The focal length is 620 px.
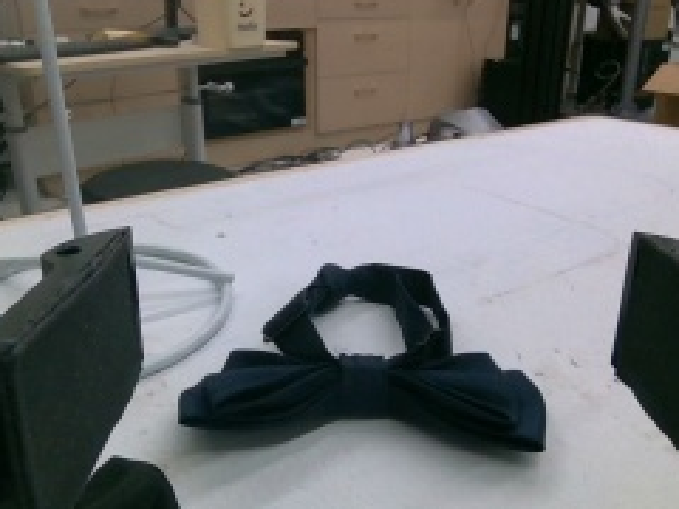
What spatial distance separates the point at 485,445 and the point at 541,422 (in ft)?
0.063

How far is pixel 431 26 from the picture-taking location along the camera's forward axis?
3.167 meters

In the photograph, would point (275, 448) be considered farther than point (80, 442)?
Yes

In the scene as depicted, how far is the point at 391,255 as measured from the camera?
34.0cm

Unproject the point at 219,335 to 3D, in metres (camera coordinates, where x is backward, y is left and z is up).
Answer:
(-0.262, 0.052, -0.034)

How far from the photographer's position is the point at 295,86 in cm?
287.9

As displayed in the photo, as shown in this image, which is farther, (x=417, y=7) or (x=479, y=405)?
(x=417, y=7)

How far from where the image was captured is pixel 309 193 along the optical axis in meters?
0.442

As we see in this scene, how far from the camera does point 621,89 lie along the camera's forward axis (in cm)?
353.8

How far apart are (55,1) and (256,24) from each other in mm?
1046

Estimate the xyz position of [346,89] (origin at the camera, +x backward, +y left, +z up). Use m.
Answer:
(-2.990, -0.032, 0.812)

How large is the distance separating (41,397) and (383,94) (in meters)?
3.177

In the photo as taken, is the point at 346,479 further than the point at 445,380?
No

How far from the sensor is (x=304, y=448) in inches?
7.79

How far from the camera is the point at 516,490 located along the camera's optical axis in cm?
18.3

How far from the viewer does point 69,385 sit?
0.075 meters

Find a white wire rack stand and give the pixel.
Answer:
(49, 52)

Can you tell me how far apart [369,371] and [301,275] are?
0.383ft
